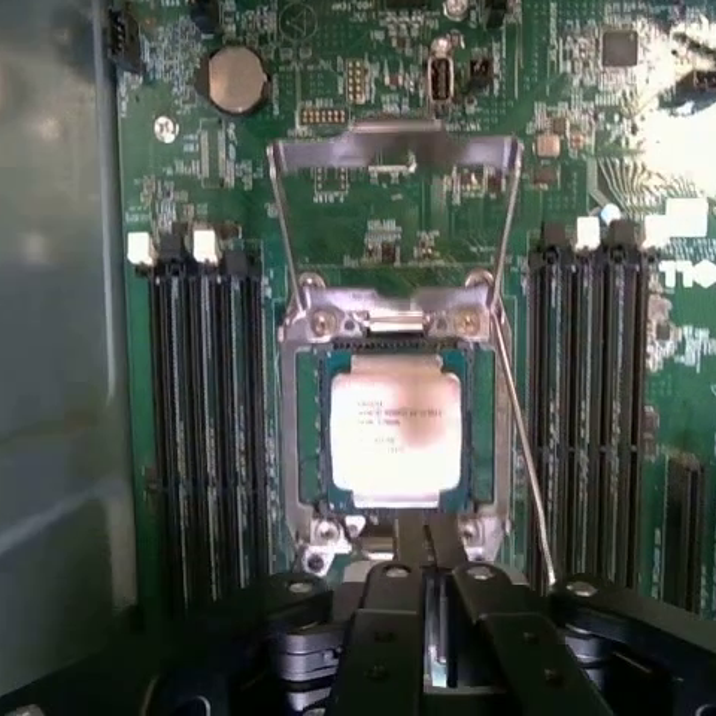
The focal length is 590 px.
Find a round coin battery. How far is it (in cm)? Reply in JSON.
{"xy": [236, 78], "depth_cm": 18.3}
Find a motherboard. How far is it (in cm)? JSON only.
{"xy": [598, 179], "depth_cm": 18.7}
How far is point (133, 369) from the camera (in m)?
0.196
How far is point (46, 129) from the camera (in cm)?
15.7
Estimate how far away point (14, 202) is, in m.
0.144
